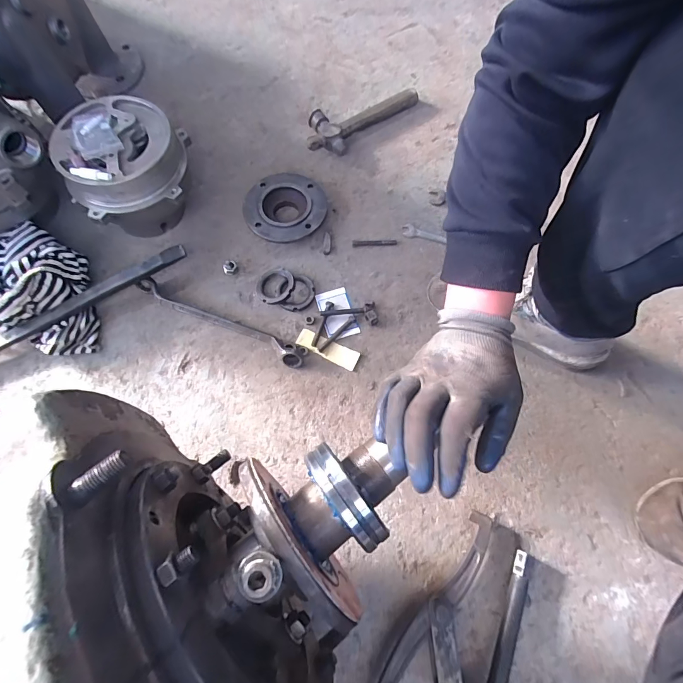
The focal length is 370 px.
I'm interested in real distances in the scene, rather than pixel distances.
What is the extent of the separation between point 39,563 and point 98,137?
62.0 centimetres

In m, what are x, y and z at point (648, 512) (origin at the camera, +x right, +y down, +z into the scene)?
(0.435, 0.240, 0.525)

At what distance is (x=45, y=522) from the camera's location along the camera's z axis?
0.205 meters

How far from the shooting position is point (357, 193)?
737 mm

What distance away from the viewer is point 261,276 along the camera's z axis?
0.668 m

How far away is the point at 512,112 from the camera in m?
0.295

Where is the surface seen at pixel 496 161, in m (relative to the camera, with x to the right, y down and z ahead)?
(0.135, -0.157, 0.317)

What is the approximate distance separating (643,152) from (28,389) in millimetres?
844

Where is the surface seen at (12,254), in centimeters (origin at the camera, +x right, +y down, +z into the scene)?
(-53.7, -14.3, 61.2)

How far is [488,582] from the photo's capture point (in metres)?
0.523

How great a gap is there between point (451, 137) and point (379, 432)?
2.374ft

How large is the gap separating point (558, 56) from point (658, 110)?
7.7cm

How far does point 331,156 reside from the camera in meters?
0.759

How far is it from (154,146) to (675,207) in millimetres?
659

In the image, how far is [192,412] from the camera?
60.5 centimetres

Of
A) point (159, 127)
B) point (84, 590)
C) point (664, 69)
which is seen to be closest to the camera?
point (84, 590)

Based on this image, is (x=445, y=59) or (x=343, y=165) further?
(x=445, y=59)

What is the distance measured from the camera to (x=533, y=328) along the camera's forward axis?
0.557 m

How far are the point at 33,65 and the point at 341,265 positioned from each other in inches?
23.82

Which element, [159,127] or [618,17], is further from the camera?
[159,127]

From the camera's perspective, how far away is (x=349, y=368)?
2.047ft

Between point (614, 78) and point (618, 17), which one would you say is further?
point (614, 78)

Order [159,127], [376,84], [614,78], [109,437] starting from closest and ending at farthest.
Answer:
[614,78] → [109,437] → [159,127] → [376,84]
